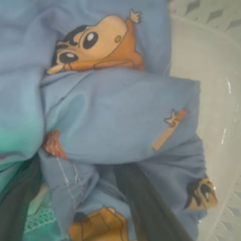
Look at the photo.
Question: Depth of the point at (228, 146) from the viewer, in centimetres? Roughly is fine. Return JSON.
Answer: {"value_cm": 10}

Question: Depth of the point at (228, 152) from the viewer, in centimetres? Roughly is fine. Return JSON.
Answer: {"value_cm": 10}

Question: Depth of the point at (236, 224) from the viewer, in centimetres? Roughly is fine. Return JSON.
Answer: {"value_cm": 10}

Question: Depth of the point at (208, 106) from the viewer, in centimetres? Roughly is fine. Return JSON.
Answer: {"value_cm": 9}

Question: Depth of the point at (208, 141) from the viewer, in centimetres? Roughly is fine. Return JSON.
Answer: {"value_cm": 10}

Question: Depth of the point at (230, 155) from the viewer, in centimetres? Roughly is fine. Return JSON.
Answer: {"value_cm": 10}

